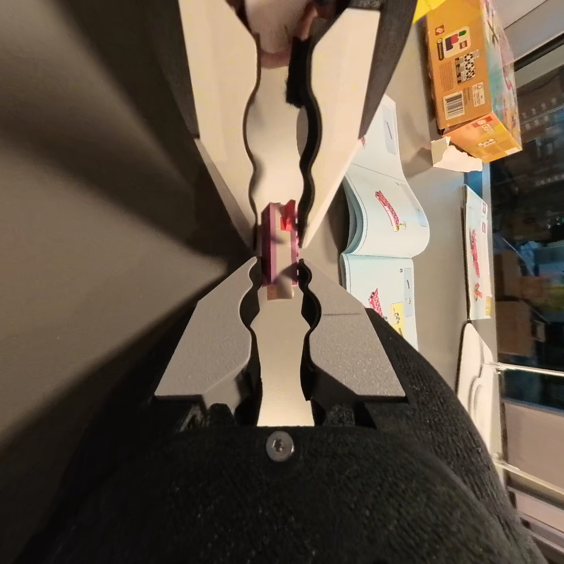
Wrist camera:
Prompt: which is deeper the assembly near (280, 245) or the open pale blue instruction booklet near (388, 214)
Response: The open pale blue instruction booklet.

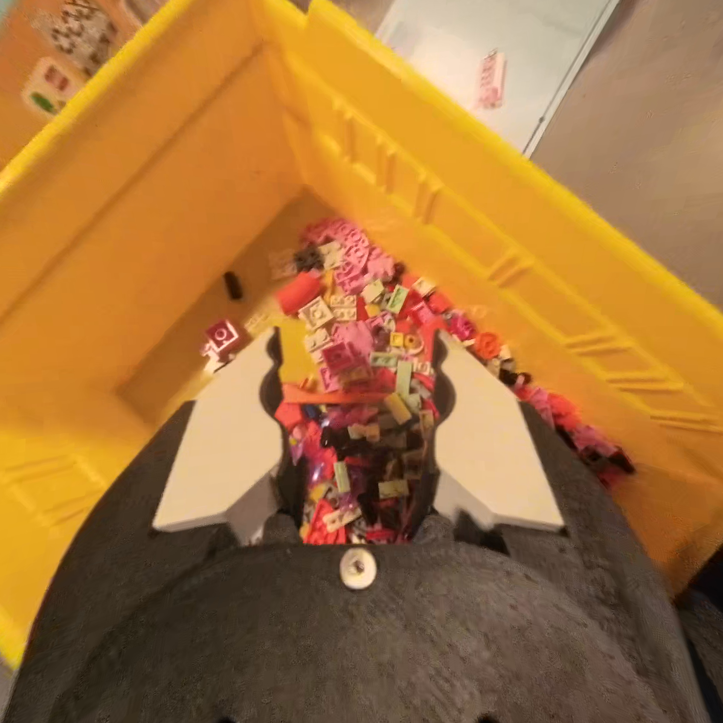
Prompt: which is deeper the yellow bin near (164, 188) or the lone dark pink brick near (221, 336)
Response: The lone dark pink brick.

